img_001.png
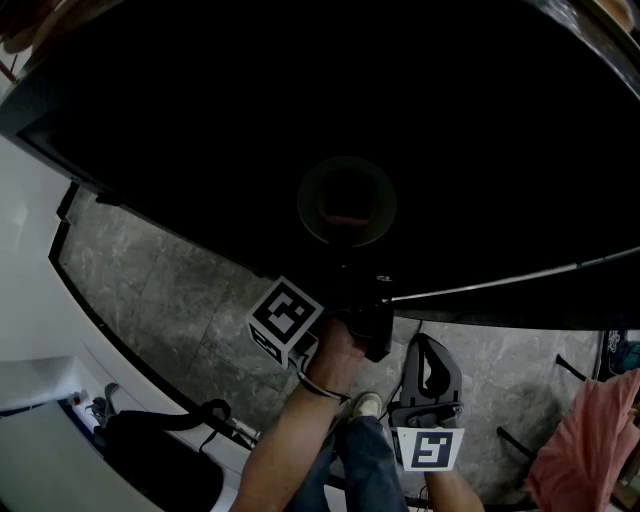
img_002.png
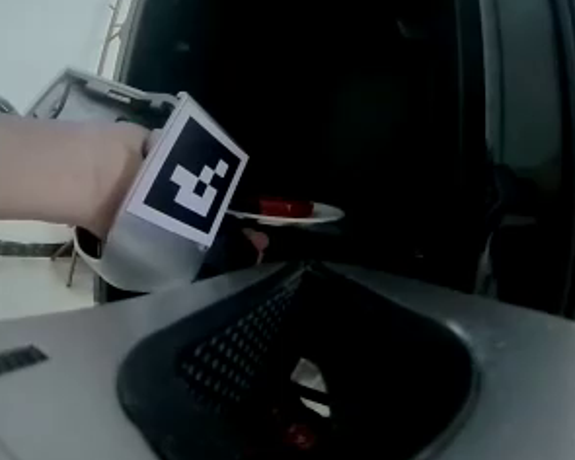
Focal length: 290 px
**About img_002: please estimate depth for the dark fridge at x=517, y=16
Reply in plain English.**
Along the camera's viewing axis, the dark fridge at x=517, y=16 is 0.091 m out.

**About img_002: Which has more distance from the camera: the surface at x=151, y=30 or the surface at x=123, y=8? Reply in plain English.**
As for the surface at x=123, y=8 and the surface at x=151, y=30, the farther away is the surface at x=123, y=8.

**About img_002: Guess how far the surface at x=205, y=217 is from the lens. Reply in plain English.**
The scene depth at the surface at x=205, y=217 is 0.153 m.

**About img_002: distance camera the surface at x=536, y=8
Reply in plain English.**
From where the picture was taken, the surface at x=536, y=8 is about 0.081 m away.

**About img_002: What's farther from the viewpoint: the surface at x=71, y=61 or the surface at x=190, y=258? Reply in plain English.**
Between the surface at x=71, y=61 and the surface at x=190, y=258, the one lying at greater depth is the surface at x=71, y=61.

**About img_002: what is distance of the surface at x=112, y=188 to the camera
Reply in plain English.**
The surface at x=112, y=188 is at a depth of 0.134 m.

